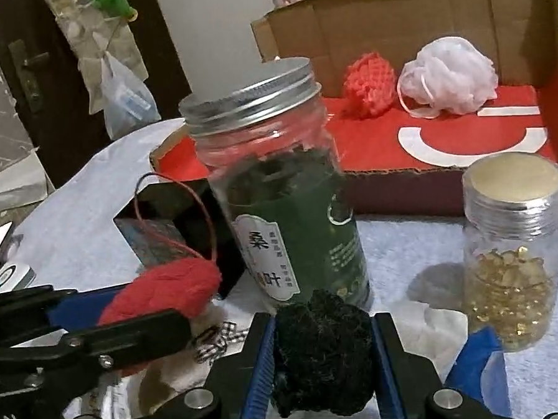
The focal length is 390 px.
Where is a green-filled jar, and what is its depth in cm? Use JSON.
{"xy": [265, 148], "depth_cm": 13.5}
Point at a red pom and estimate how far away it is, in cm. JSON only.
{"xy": [369, 80], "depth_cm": 37.4}
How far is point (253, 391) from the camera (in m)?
0.078
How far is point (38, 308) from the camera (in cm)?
15.0
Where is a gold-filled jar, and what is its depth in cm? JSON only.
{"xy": [514, 193], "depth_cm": 11.7}
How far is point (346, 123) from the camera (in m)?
0.403
